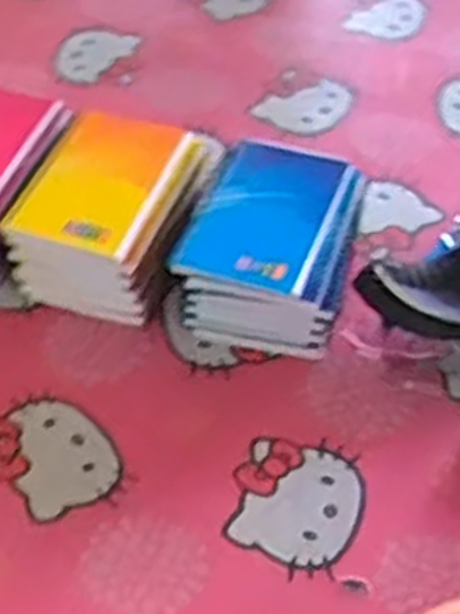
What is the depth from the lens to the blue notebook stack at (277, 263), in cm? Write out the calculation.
Edge pixels: (283, 145), (239, 347)
Actual span parallel to the image plane ~ 13.7 cm
Apparent span = sqrt((283 - 239)**2 + (347 - 145)**2) = 207 px
Focal length ~ 1060 px
Depth = focal length * actual span / apparent span = 1060 * 13.7 / 207 = 70.2 cm
